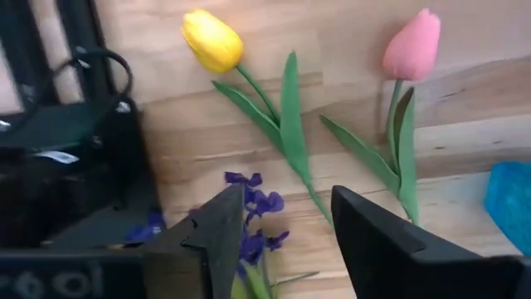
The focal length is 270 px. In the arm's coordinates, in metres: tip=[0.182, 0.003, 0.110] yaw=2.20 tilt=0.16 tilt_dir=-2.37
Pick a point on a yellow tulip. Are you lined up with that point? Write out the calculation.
Yellow tulip: pixel (211, 37)
Spot straight below the gripper: (283, 149)
Offset right in the picture ≈ -0.049 m
Offset up in the picture ≈ 0.082 m
Picture right, in the arm's axes = (cos(yaw), sin(yaw)) = (cos(2.20), sin(2.20)) = (-0.589, 0.808)
Picture up, in the arm's axes = (-sin(yaw), cos(yaw)) = (-0.808, -0.589)
Move = offset right * picture right + offset up * picture up = -0.049 * (-0.589, 0.808) + 0.082 * (-0.808, -0.589) = (-0.037, -0.088) m
Target = tip + move = (0.182, 0.003) + (-0.037, -0.088) = (0.145, -0.085) m
Distance to move = sqrt((-0.037)^2 + (-0.088)^2) = 0.095 m
Lined up (within 0.02 m)? 0.095 >= 0.02, so no
